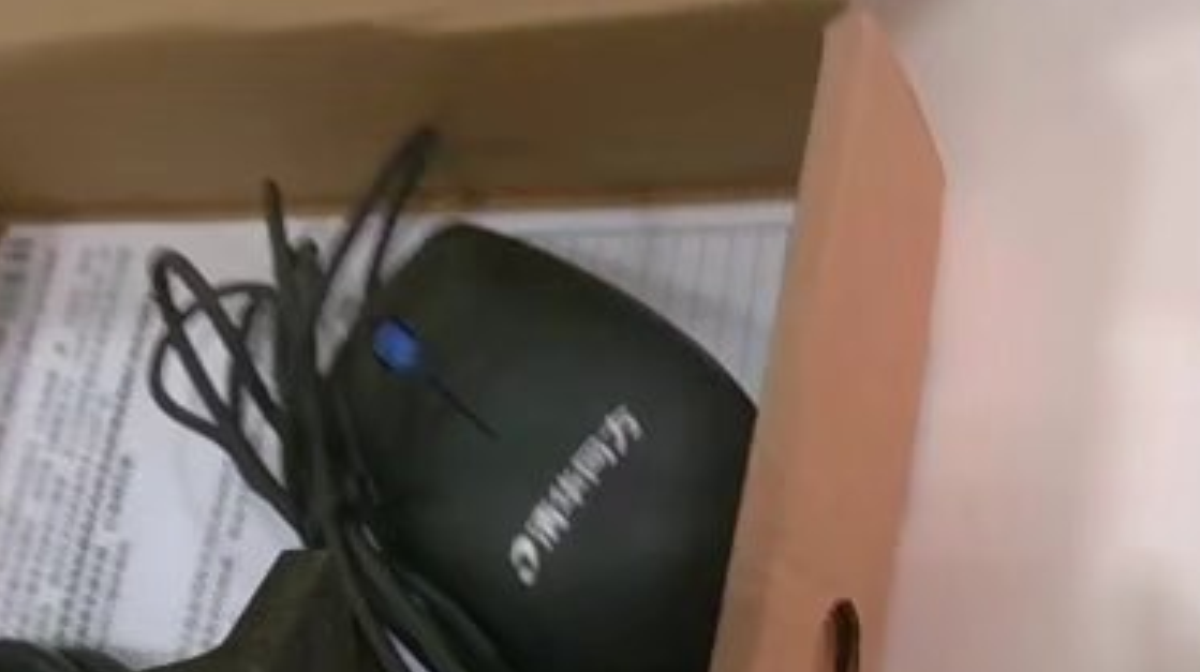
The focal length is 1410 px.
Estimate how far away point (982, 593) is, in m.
0.21
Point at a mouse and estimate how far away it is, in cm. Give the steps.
Location: (551, 422)
Endpoints: (442, 591), (686, 334)
Size in the image = sqrt((686 - 442)^2 + (591 - 334)^2) = 354 px
True size ≈ 5.0 cm
Depth = focal length * true size / size in the image = 1410 * 5.0 / 354 = 19.9 cm
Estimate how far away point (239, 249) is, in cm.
27.7
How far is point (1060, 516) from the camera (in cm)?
20.7
